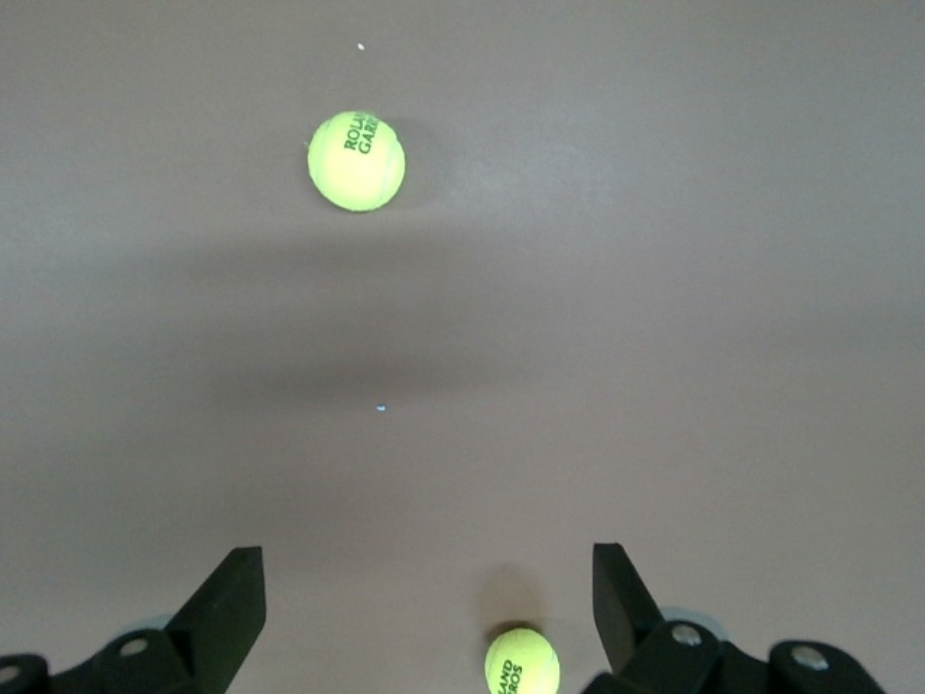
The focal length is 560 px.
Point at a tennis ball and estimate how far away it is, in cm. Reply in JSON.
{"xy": [354, 151], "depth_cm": 37.4}
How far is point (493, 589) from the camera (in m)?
0.527
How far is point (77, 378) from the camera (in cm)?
46.3
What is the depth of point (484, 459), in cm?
49.5
